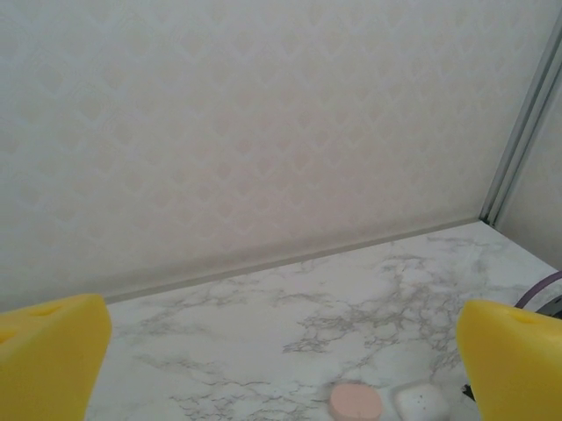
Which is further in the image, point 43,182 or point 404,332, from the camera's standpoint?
point 404,332

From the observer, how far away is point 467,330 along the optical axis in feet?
0.304

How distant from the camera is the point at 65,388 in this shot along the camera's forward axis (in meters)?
0.078

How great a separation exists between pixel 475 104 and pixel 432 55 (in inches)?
6.33

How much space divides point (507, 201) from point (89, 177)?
84.5 centimetres

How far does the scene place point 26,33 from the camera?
358 mm

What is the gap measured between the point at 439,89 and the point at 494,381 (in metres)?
0.607

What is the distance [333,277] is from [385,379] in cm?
19.6

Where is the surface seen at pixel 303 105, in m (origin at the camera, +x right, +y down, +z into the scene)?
(0.036, -0.156, 0.511)

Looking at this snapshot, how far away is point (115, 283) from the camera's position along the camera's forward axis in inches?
21.98

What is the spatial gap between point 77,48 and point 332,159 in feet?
1.271

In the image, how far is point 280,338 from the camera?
1.617ft

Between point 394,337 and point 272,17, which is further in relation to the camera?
point 394,337

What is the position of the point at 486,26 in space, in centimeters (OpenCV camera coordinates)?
(33.9, -30.0, 55.5)

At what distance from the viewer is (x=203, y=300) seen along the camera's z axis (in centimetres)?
54.9

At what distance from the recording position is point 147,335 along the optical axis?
1.599 feet

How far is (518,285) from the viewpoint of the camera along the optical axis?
0.603 m

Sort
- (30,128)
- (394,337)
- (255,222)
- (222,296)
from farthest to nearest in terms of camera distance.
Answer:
(255,222), (222,296), (394,337), (30,128)

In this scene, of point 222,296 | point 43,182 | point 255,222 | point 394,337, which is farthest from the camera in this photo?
point 255,222

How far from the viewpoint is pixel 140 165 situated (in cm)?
47.3

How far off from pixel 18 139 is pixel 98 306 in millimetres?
422

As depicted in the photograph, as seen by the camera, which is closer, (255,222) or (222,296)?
(222,296)

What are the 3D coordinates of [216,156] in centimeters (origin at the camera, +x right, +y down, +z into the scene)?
(-9.2, -7.9, 50.5)
